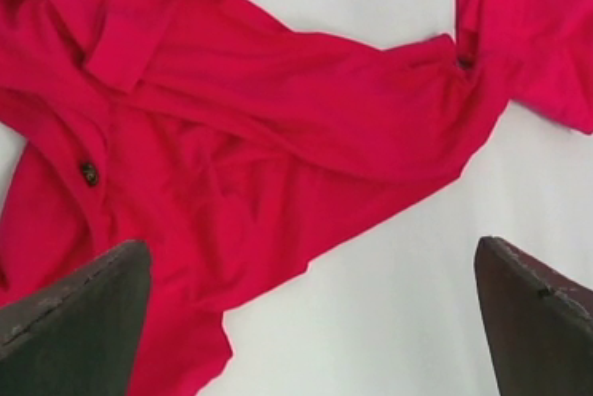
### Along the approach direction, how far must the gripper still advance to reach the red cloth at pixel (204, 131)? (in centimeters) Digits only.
27.1

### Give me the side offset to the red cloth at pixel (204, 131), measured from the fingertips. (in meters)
left 0.089

